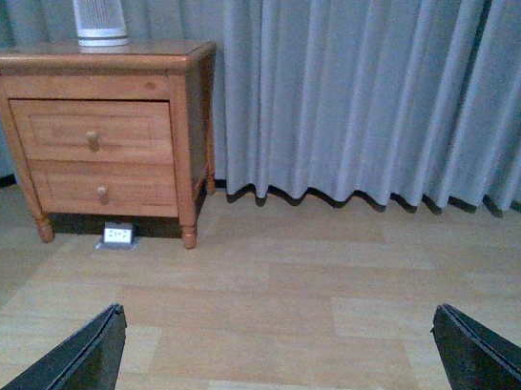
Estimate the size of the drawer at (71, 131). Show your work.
Actual size ~ 37.3 cm
Edges: (18, 130), (170, 133)
Apparent size = sqrt((170 - 18)**2 + (133 - 130)**2) = 152 px
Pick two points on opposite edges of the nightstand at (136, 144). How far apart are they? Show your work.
Actual size ~ 55.6 cm
Edges: (9, 144), (212, 144)
Apparent size = 212 - 9 = 203 px
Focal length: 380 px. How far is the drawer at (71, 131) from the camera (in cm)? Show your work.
Depth = focal length * actual size / apparent size = 380 * 37.3 / 152 = 93.2 cm
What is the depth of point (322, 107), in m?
1.146
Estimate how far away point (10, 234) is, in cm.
114.0
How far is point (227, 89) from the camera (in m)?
1.104
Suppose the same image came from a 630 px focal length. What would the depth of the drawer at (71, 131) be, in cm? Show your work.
Depth = focal length * actual size / apparent size = 630 * 37.3 / 152 = 154.6 cm
